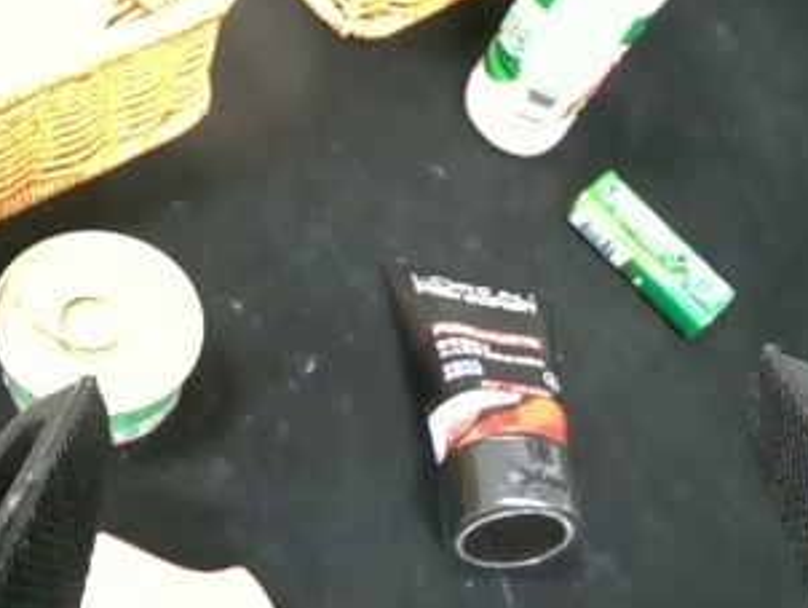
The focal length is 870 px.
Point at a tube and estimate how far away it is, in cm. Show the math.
Pixel: (472, 322)
Opposite edges: (428, 423), (561, 392)
Size in pixels = sqrt((561 - 428)^2 + (423 - 392)^2) = 137 px
Physical size ≈ 5.0 cm
Distance = focal length * physical size / size in pixels = 870 * 5.0 / 137 = 31.8 cm
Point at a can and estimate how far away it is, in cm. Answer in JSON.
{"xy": [92, 306], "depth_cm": 27.6}
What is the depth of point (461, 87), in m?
0.416
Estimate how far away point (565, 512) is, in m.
0.288
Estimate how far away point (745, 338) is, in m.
0.406
